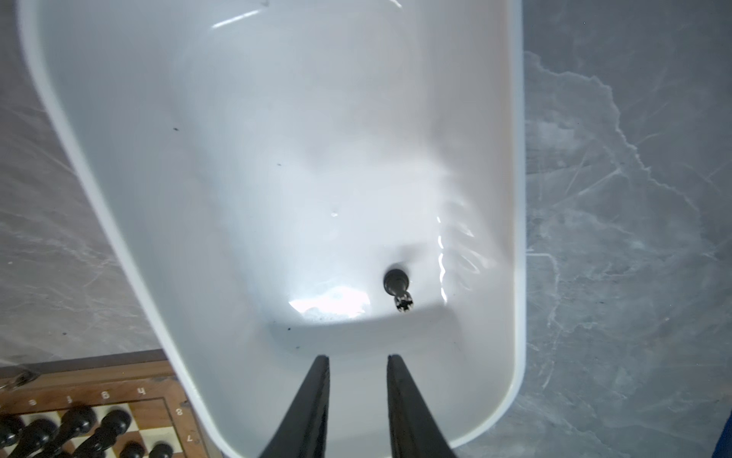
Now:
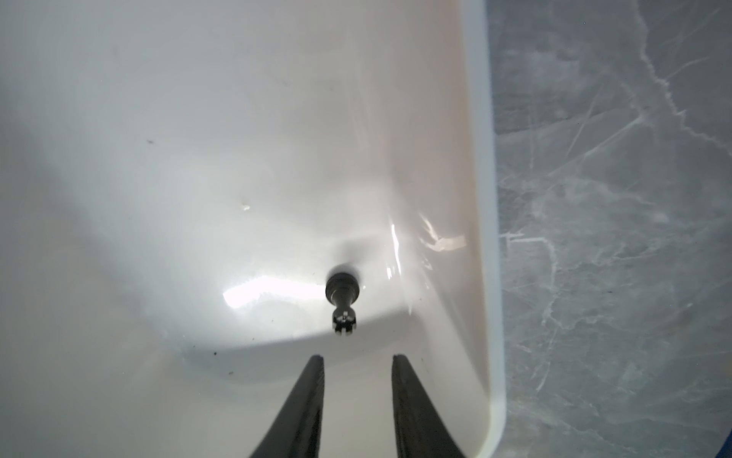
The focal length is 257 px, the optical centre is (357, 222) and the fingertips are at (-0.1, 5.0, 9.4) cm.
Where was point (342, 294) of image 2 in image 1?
[397, 283]
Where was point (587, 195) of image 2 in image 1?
[581, 223]
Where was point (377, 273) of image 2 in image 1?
[423, 271]
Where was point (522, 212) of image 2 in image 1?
[532, 232]
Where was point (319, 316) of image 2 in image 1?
[374, 303]
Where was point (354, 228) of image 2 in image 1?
[410, 235]
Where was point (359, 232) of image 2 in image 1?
[413, 239]
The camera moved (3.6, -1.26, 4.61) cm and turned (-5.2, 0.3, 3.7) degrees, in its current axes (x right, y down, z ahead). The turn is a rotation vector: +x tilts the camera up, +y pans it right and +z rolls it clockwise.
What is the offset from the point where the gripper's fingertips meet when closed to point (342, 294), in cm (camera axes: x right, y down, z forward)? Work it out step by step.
Match in image 1: (397, 283)
Lens distortion: small
Corrected for the turn = (397, 283) rotated by (5.2, -0.3, -3.7) degrees = (398, 256)
Shift in x = 398 − 342 = 56 px
Pixels from centre = 398 − 357 = 41 px
Depth = (focal length × move right − pixels from centre × move ahead) / shift = (257 × 3.6 − 41 × 4.61) / 56 = (925.2 − 189.01) / 56 = 736.19 / 56 = 13.1 cm
Right of the camera ≈ -0.8 cm
Down from the camera ≈ 3.4 cm
From the fingertips = (right, down, depth) − fingertips = (-0.8, 3.4, 13.1) − (-0.1, 5.0, 9.4) = (-0.7, -1.6, 3.7) cm
Between the fingers? no
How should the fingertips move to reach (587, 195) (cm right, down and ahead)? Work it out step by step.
Match in image 1: (581, 223)
Lens distortion: small, but non-square pixels can throw off triangulation
Depth ≈ 13.4 cm
Right of the camera = (x − centre x) × depth / focal length = (587 − 357) × 13.4 / 257 = 12.0 cm
Down from the camera = (y − centre y) × depth / focal length = (195 − 222) × 13.4 / 257 = -1.4 cm
From the fingertips = (right, down, depth) − fingertips = (12.0, -1.4, 13.4) − (-0.1, 5.0, 9.4) = (12.1, -6.4, 4.0) cm
Between the fingers? no
